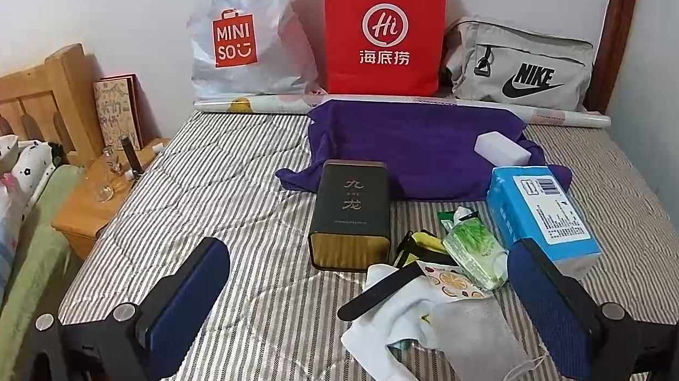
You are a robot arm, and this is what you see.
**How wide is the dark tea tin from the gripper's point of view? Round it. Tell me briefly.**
Best guess: 3 inches.

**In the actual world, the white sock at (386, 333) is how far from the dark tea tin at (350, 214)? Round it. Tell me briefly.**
Roughly 5 inches.

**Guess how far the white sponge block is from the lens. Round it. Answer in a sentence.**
The camera is 19 inches from the white sponge block.

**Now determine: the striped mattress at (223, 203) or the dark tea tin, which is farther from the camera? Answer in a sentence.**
The more distant is the striped mattress.

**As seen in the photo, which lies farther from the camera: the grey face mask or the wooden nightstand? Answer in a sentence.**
The wooden nightstand is further away.

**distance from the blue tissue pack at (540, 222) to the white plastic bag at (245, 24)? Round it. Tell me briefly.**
approx 21 inches

